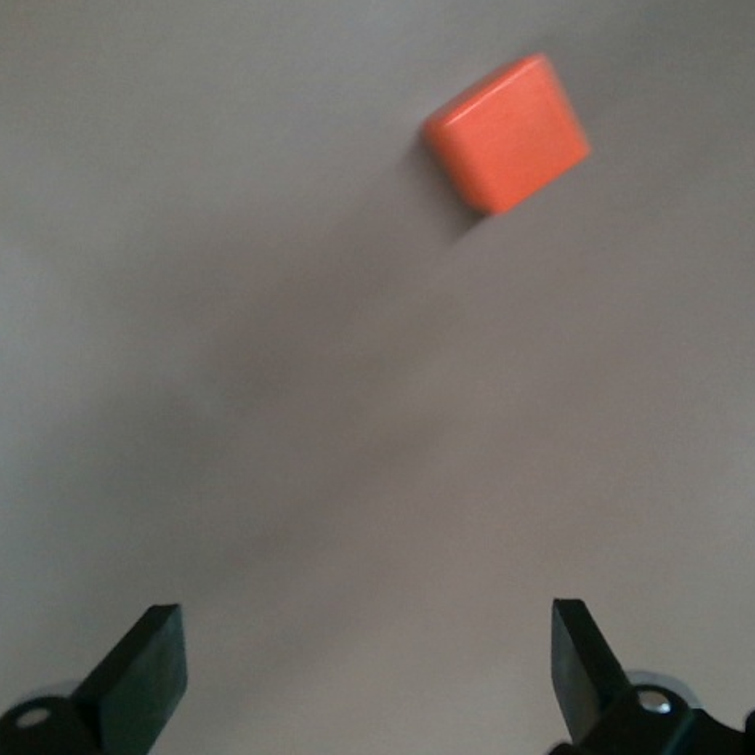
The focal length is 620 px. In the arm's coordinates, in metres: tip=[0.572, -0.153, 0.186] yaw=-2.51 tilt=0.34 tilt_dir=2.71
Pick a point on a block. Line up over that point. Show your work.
Block: pixel (507, 137)
Spot straight below the gripper: (331, 361)
Error right in the image ≈ 0.082 m
Error up in the image ≈ 0.115 m
Image right, in the arm's axes = (cos(yaw), sin(yaw)) = (cos(-2.51), sin(-2.51)) = (-0.807, -0.590)
Image up, in the arm's axes = (-sin(yaw), cos(yaw)) = (0.590, -0.807)
Move = error right · image right + error up · image up = 0.082 · (-0.807, -0.590) + 0.115 · (0.590, -0.807) = (0.002, -0.141) m
Goal = tip + move = (0.572, -0.153) + (0.002, -0.141) = (0.574, -0.294) m
Distance to move = √(0.002² + (-0.141)²) = 0.141 m
Lined up to begin with (within 0.02 m)? 0.141 ≥ 0.02, so no
